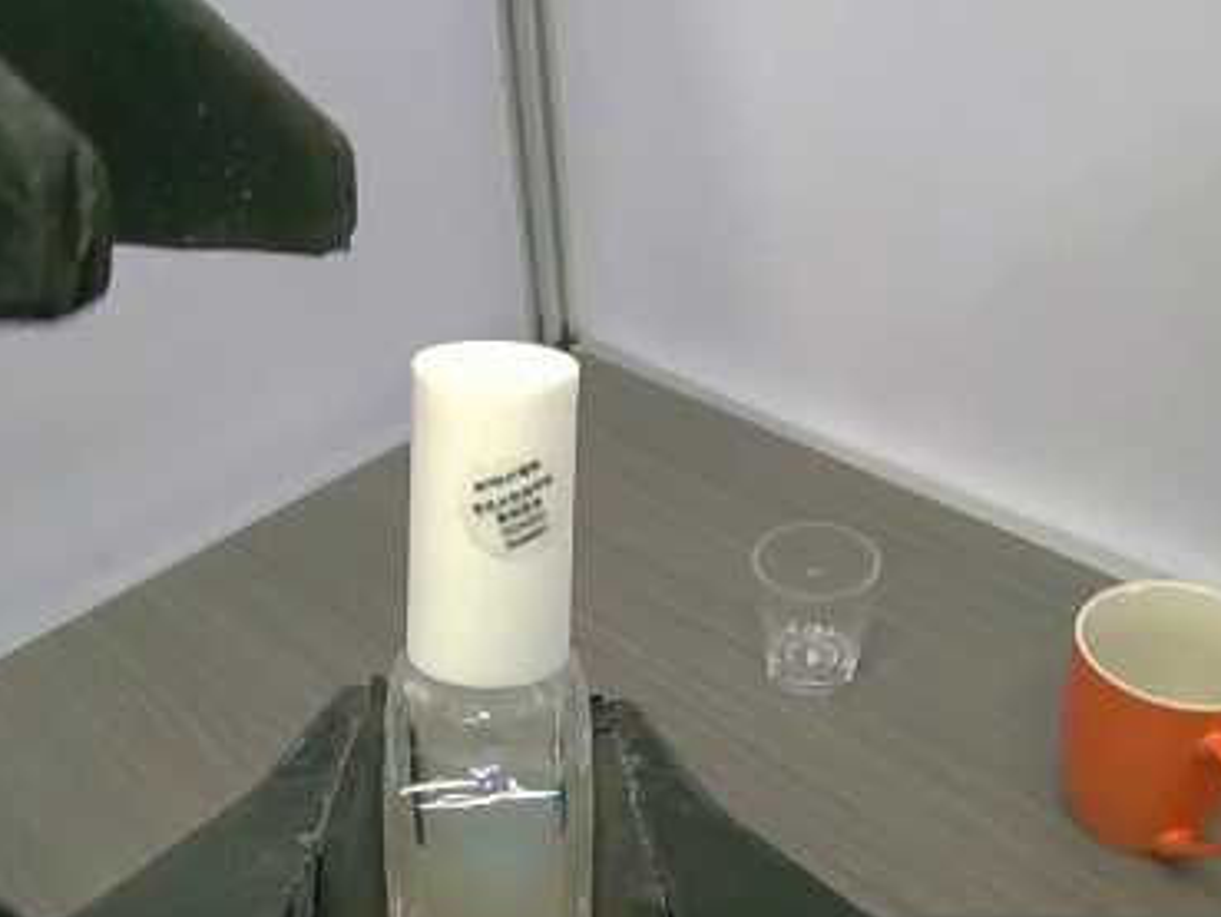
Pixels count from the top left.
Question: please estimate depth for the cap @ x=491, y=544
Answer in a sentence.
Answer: The cap @ x=491, y=544 has a depth from the camera of 12 centimeters.

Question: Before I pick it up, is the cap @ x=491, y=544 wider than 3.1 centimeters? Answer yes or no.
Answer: no

